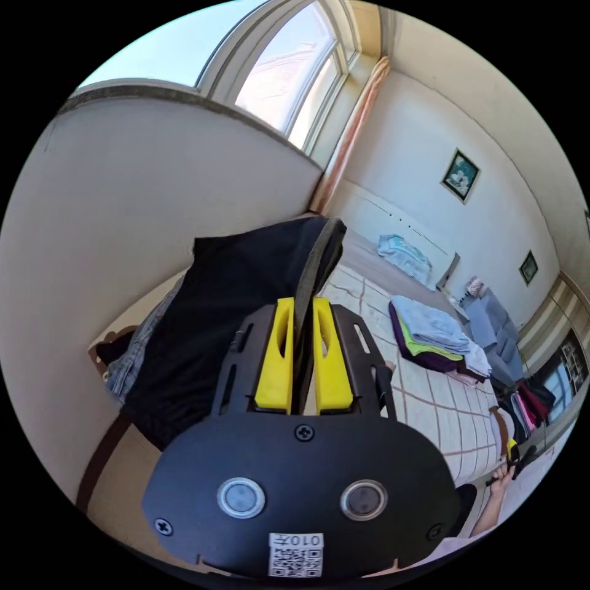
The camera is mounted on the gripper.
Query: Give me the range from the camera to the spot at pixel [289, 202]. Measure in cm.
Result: Depth: 153.5 centimetres.
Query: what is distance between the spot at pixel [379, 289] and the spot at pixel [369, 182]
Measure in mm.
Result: About 1948 millimetres, straight-line.
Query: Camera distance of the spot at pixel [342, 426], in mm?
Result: I'd say 48 millimetres.
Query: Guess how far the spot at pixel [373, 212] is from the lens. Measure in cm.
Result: It's about 232.0 centimetres away.
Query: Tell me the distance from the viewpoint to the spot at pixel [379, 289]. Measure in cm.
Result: 123.3 centimetres.
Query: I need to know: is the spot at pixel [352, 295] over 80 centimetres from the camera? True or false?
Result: true
